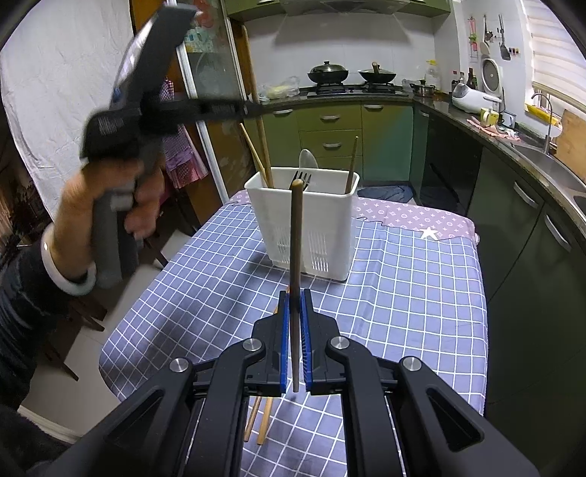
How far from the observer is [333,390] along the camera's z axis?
0.219ft

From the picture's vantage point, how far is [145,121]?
0.105 m

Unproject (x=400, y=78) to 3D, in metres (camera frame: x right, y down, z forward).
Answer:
(0.976, -1.460, 1.583)

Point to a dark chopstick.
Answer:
[296, 258]

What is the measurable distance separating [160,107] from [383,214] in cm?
44.8

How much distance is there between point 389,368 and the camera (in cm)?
6.9

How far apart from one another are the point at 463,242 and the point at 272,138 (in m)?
1.589

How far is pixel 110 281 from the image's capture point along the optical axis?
14.1 cm

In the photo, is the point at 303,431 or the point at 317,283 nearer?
the point at 303,431

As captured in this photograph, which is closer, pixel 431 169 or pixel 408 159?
pixel 431 169

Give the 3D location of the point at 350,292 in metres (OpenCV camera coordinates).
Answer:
(0.086, 0.081, 0.334)

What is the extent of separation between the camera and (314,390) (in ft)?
0.220

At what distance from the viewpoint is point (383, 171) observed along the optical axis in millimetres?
1740

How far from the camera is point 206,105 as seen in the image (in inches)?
4.99

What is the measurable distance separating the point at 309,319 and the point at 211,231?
461 millimetres

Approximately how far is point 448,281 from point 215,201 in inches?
55.75

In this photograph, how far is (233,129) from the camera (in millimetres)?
1483

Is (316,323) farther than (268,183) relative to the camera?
No
